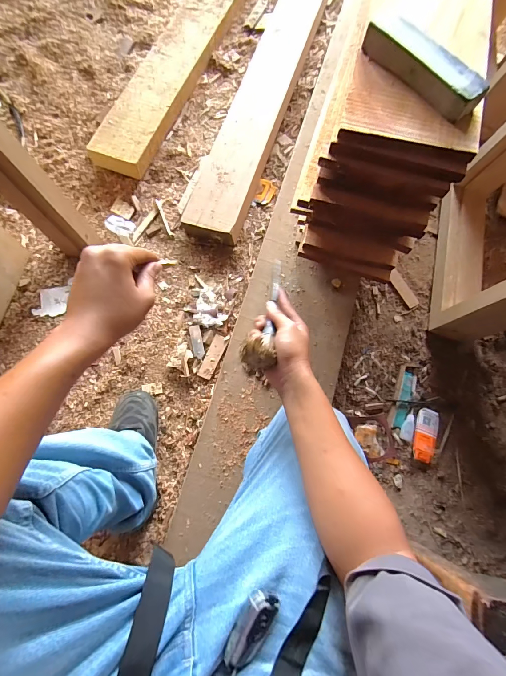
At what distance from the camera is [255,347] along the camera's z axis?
0.42m

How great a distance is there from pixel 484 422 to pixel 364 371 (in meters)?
0.32

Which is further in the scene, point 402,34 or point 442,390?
point 442,390

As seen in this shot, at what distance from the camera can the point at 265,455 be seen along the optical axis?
0.47 m

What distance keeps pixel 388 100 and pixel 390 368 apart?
0.58 metres

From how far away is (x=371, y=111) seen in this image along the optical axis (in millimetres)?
468

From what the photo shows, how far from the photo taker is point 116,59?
1.04 metres

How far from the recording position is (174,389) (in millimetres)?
788

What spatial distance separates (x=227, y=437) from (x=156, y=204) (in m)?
0.68

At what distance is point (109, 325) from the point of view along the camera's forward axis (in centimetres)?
30.8

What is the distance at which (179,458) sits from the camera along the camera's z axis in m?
0.73

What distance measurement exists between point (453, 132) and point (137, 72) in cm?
95.8

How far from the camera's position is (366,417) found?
79.6cm

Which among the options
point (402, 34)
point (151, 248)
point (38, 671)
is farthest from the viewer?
point (151, 248)

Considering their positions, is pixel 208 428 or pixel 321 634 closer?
pixel 321 634

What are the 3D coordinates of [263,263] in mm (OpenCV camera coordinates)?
(26, -194, 838)

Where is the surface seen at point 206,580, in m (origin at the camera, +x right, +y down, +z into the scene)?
(-0.053, 0.276, 0.366)

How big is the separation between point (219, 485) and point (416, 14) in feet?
3.12

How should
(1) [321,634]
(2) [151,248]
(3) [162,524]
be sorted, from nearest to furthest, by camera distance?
(1) [321,634], (3) [162,524], (2) [151,248]

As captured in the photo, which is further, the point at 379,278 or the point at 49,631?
the point at 379,278

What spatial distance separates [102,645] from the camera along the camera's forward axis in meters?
0.32

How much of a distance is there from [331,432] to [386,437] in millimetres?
461

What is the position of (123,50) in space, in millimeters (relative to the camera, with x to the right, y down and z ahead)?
(-425, -946, 1052)
